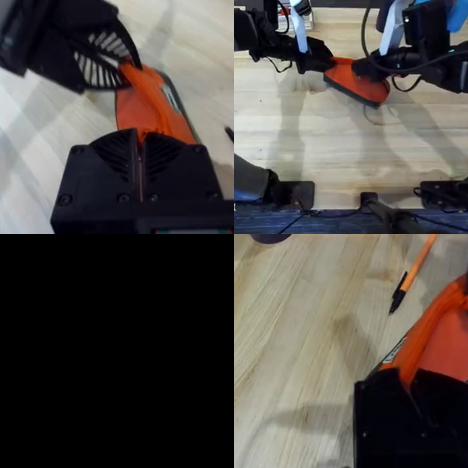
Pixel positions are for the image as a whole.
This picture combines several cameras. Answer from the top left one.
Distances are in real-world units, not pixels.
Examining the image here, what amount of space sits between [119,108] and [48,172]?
152 mm

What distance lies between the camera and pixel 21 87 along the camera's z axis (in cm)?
42.3

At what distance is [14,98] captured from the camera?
42.3 centimetres

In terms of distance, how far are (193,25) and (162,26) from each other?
4.5 centimetres

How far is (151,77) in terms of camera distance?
0.256m

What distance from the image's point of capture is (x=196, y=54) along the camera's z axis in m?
0.309

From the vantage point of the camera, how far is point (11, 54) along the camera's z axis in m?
0.193

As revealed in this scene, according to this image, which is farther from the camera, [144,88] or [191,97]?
[191,97]

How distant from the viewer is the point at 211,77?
29.3cm

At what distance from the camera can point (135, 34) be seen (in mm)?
357

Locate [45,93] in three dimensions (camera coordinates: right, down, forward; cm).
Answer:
(-11.5, -3.9, 39.7)

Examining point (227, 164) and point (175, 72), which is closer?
point (227, 164)

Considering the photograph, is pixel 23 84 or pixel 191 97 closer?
pixel 191 97

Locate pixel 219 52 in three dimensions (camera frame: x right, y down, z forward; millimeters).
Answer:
(133, -84, 298)

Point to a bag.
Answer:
[143,103]

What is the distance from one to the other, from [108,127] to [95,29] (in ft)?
0.496

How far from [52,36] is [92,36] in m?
0.038

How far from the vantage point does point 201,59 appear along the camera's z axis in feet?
1.001
